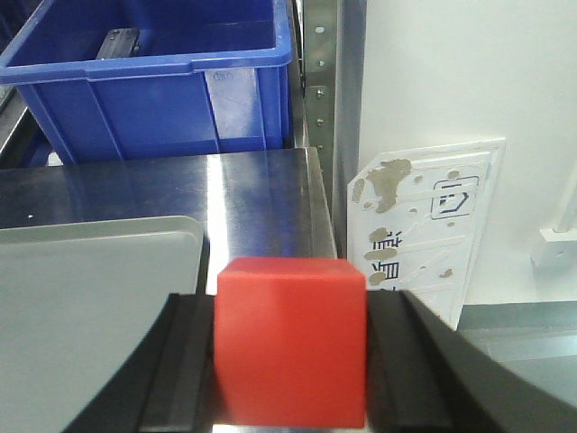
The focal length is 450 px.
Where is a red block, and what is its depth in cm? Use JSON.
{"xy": [290, 338], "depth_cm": 9.5}
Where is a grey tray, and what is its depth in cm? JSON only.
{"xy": [82, 299], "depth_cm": 43.0}
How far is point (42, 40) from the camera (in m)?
0.611
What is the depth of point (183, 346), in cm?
9.3
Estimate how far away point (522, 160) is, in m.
0.868
